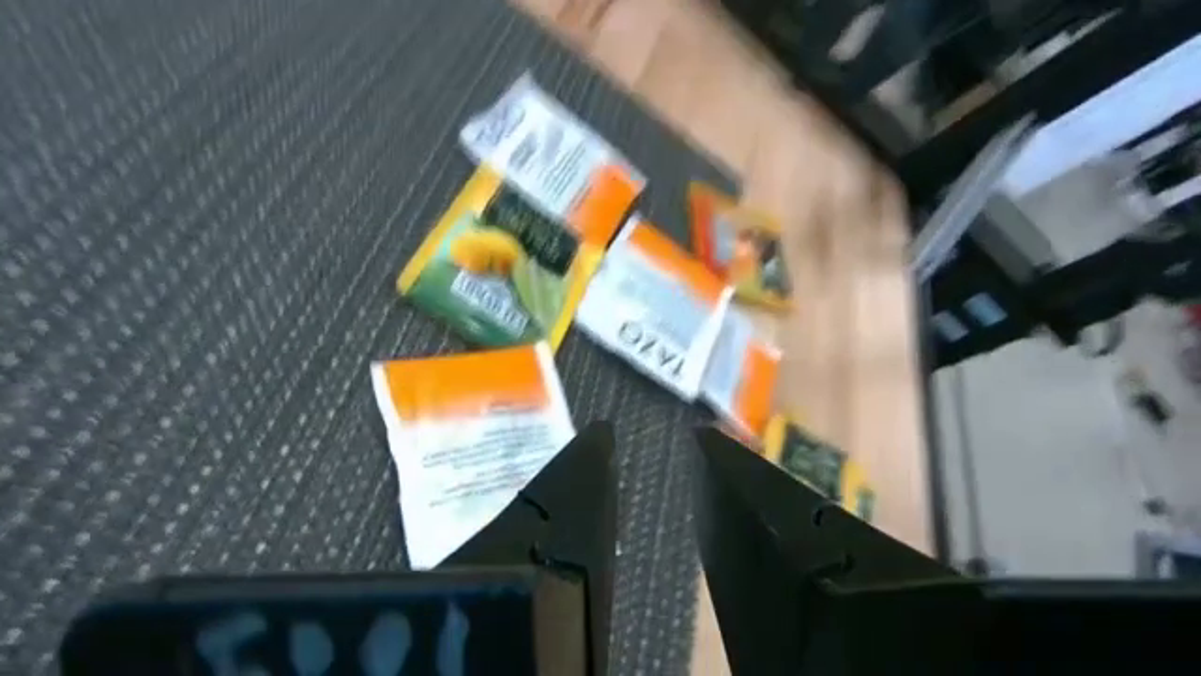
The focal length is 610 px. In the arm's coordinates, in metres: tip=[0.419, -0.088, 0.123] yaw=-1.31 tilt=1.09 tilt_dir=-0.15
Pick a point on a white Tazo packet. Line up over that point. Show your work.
White Tazo packet: at (657, 299)
Going straight down, the gripper lands at: (420, 568)
Offset right in the picture: about 0.086 m
Offset up in the picture: about 0.132 m
Picture right, in the arm's axes = (cos(yaw), sin(yaw)) = (cos(-1.31), sin(-1.31)) = (0.258, -0.966)
Picture up, in the arm's axes = (-sin(yaw), cos(yaw)) = (0.966, 0.258)
Move = offset right * picture right + offset up * picture up = 0.086 * (0.258, -0.966) + 0.132 * (0.966, 0.258) = (0.150, -0.049) m
Goal = tip + move = (0.419, -0.088) + (0.150, -0.049) = (0.569, -0.137) m
Length of the move = sqrt(0.150^2 + (-0.049)^2) = 0.158 m
Lined up already (within 0.02 m)? 0.158 >= 0.02, so no
